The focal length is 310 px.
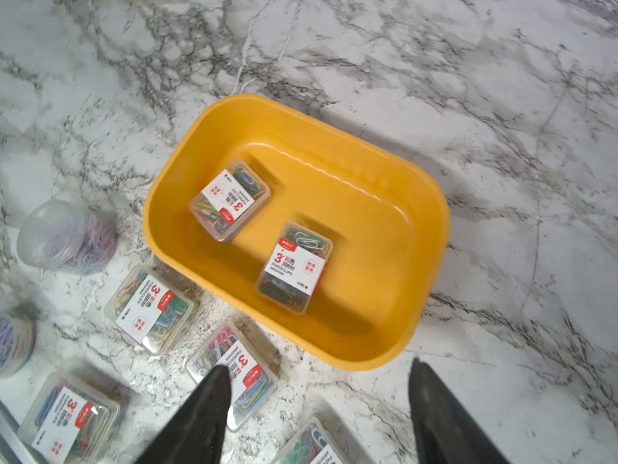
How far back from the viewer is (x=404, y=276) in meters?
0.301

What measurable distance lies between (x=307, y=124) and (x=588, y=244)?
0.971 ft

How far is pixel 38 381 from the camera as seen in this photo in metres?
0.317

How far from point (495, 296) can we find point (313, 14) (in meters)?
0.388

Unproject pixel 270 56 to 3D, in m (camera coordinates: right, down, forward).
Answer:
(-0.050, -0.212, 0.389)

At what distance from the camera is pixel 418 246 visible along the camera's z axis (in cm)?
29.3

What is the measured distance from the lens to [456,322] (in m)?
0.292

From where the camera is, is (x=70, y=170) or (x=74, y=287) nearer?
(x=74, y=287)

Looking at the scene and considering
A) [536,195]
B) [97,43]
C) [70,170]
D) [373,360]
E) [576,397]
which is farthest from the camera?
[97,43]

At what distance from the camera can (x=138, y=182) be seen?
36.0 centimetres

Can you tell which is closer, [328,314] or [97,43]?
[328,314]

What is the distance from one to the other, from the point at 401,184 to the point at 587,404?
0.769 feet

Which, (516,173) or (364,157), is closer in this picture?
(364,157)

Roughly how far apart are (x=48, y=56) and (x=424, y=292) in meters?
0.552

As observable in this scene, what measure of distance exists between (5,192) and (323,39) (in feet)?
1.376

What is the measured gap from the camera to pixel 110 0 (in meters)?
0.442

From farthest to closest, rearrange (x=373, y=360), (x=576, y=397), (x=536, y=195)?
(x=536, y=195) → (x=576, y=397) → (x=373, y=360)

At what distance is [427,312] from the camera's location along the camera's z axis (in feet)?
0.977

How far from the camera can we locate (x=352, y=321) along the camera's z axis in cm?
29.8

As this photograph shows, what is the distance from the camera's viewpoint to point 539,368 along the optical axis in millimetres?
277

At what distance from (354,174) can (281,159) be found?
8.5cm

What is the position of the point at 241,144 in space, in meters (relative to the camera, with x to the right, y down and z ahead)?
(-0.074, -0.092, 0.343)

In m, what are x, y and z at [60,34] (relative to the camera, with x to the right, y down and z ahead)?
(-0.349, -0.261, 0.433)
